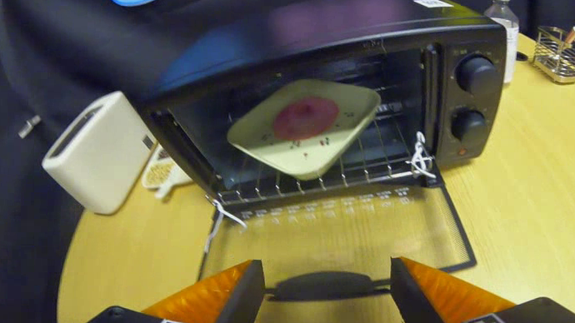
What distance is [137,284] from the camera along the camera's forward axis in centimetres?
29.7

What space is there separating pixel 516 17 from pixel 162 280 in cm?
66.5

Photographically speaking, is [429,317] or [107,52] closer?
[429,317]

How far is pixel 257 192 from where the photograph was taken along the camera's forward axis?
293mm

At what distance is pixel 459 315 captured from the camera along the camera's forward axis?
70 millimetres

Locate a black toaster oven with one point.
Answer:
[347,62]

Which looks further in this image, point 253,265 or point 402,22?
point 402,22

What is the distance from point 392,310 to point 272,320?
11.4 cm

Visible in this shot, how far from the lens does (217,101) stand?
0.32 m

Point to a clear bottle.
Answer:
(511, 52)

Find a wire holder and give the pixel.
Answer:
(557, 54)

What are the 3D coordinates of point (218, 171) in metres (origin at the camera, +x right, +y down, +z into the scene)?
(-0.077, 0.013, 0.297)

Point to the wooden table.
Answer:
(572,196)

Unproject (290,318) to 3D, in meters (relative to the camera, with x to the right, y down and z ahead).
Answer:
(-0.003, 0.173, 0.222)

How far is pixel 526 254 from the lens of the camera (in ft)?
0.56

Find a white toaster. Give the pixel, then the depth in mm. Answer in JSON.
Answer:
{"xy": [100, 151], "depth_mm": 373}

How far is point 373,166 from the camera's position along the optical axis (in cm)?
26.7

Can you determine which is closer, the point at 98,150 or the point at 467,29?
the point at 467,29

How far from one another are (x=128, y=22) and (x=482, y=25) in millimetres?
758

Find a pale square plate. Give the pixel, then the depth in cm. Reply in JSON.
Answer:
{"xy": [297, 147], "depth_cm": 24.5}

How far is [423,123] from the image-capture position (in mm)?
222

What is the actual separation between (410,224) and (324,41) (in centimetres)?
21.2

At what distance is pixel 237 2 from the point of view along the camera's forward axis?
1.790ft
